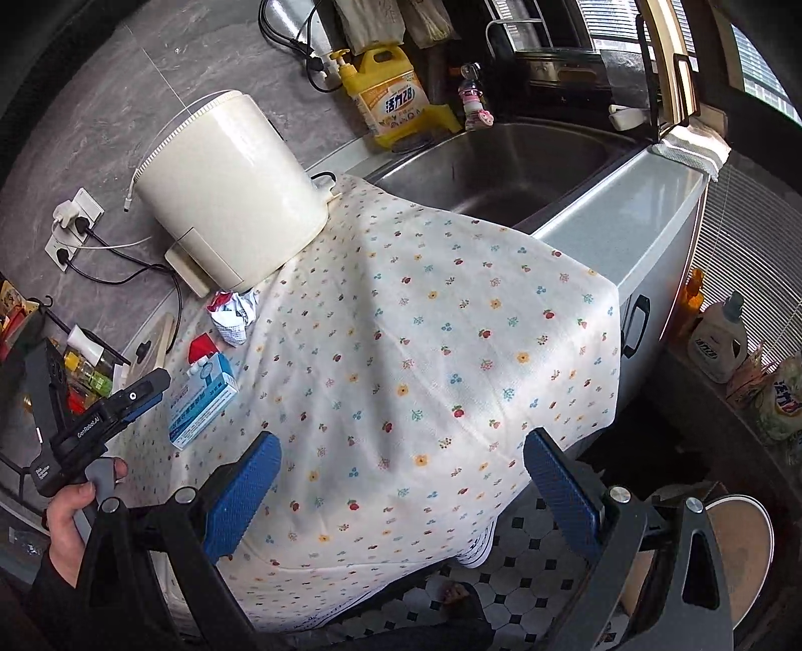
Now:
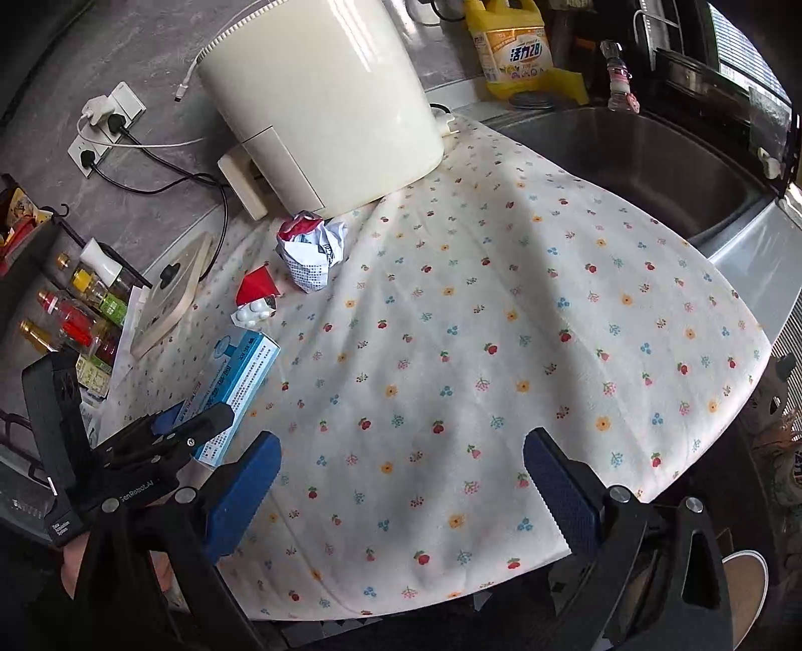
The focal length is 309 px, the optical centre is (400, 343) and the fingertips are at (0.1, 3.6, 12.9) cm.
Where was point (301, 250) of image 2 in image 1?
[224, 317]
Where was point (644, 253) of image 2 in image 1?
[456, 252]
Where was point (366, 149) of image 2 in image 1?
[262, 231]
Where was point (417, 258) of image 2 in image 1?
[300, 306]
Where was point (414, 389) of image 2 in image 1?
[290, 395]
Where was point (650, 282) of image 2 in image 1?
[456, 274]
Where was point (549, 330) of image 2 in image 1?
[369, 334]
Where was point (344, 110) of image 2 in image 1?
[240, 206]
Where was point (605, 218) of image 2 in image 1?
[429, 235]
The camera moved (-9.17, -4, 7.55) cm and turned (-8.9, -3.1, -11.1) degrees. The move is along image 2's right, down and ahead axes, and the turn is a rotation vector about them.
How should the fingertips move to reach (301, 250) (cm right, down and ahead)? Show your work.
Same point in image 1: (224, 317)
Lens distortion: too large to triangulate
Depth by eye: about 24.0 cm
Right of the camera: about -8.3 cm
Down from the camera: about -7.7 cm
Offset = (right, down, depth) - fingertips = (-8.3, -7.7, 24.0) - (0.1, 3.6, 12.9) = (-8.4, -11.3, 11.1) cm
Between the fingers? no
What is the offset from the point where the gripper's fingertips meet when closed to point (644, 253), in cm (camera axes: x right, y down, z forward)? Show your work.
Same point in image 1: (456, 252)
Lens distortion: too large to triangulate
Depth by eye: about 15.8 cm
Right of the camera: about 17.0 cm
Down from the camera: about -6.3 cm
Offset = (right, down, depth) - fingertips = (17.0, -6.3, 15.8) - (0.1, 3.6, 12.9) = (16.9, -9.9, 2.9) cm
Between the fingers? no
